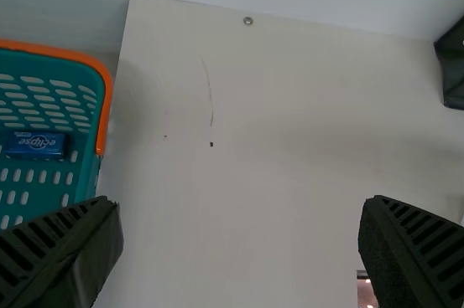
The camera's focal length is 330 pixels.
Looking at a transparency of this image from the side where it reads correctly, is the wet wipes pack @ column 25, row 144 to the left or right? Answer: Left.
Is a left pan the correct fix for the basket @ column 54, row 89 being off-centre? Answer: Yes.
